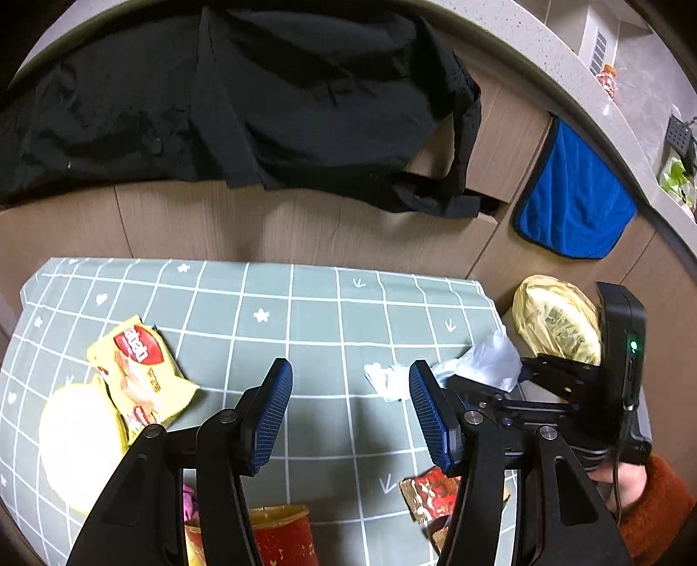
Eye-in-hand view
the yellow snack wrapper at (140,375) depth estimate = 14.6 centimeters
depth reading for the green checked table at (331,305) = 25.7 centimeters
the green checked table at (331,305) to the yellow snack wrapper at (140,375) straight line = 18.4 centimeters
